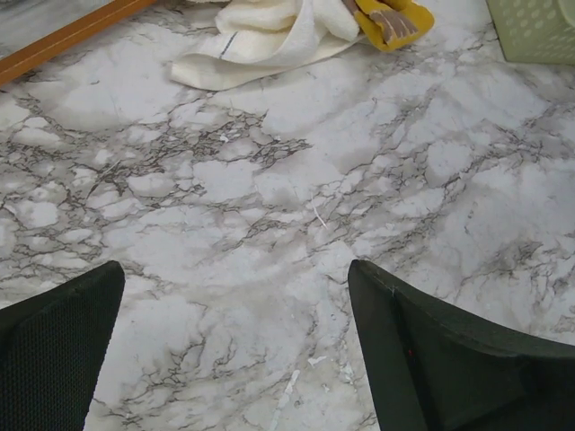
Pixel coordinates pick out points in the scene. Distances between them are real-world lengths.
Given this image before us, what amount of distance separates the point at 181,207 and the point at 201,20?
0.202 m

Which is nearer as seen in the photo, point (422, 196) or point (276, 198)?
point (276, 198)

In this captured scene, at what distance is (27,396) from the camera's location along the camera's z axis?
3.15 inches

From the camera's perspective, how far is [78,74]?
1.106 ft

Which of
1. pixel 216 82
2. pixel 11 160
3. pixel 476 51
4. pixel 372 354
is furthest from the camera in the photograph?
pixel 476 51

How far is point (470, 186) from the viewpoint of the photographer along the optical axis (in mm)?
468

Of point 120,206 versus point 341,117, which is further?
point 341,117

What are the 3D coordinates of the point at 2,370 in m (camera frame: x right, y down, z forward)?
(-0.057, 0.031, 0.072)

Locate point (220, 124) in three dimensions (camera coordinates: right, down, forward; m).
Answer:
(-0.065, -0.088, 0.375)

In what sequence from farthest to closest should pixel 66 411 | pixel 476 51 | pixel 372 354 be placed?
1. pixel 476 51
2. pixel 372 354
3. pixel 66 411

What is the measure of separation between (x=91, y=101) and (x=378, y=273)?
1.037 ft

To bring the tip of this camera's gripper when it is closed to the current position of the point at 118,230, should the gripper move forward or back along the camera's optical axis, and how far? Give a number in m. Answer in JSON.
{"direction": "forward", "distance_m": 0.170}

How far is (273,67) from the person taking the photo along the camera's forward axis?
0.388 m

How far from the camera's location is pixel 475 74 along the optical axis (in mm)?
518

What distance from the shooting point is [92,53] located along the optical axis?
0.346 meters

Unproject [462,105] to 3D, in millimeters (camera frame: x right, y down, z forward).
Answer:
(213, -135, 496)

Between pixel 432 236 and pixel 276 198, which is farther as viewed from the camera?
pixel 432 236

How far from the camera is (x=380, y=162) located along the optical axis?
1.414 ft

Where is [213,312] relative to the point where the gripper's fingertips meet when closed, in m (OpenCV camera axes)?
(-0.044, 0.063, 0.182)

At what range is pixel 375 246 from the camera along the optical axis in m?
0.403

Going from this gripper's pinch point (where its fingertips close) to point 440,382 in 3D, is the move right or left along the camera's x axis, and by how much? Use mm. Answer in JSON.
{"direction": "right", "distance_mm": 52}

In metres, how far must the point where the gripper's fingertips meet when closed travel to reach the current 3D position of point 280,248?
0.219

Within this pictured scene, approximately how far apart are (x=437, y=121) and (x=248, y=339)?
333 millimetres

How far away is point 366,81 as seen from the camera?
45.2 centimetres

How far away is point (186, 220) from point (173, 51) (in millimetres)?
171

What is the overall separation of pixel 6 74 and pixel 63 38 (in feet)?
0.186

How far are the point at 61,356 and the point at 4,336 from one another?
0.084ft
